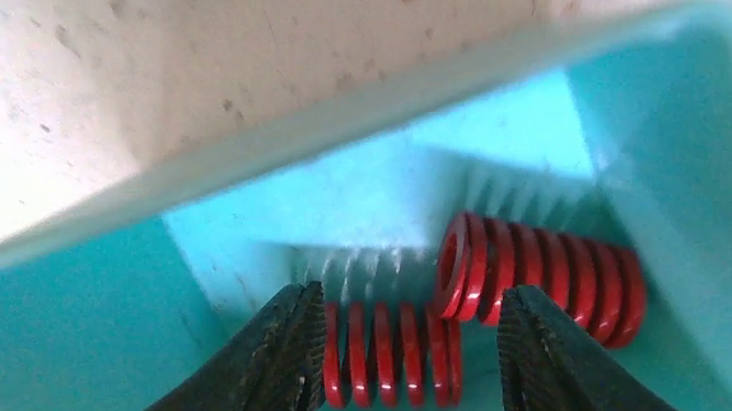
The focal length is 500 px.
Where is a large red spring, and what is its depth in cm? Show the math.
Location: (591, 278)
Edge pixels: (438, 262), (646, 299)
Apparent span = √((646 − 438)² + (299 − 262)²) = 211 px
True span ≈ 5.7 cm
Depth = focal length × true span ÷ apparent span = 500 × 5.7 ÷ 211 = 13.5 cm
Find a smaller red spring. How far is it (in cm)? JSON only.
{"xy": [399, 349], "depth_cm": 13.9}
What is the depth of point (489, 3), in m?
0.14
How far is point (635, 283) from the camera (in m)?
0.13
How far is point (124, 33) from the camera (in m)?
0.14
